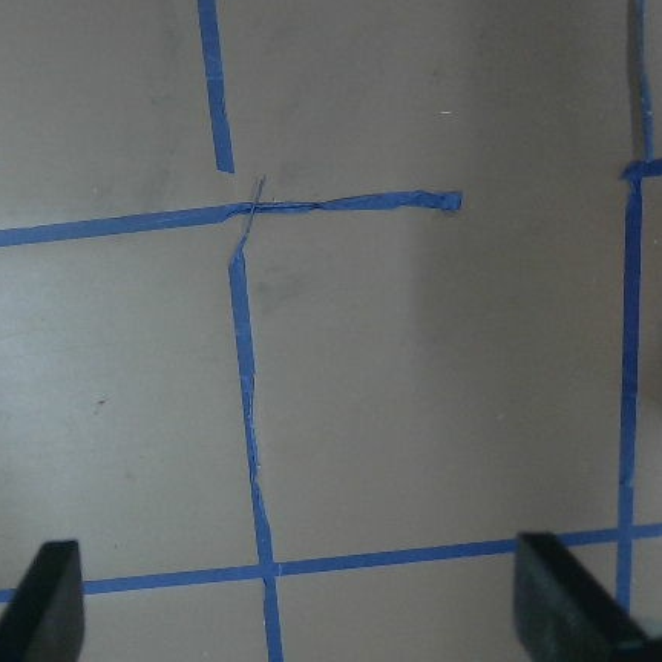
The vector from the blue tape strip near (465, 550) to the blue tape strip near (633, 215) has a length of 23.1 cm.
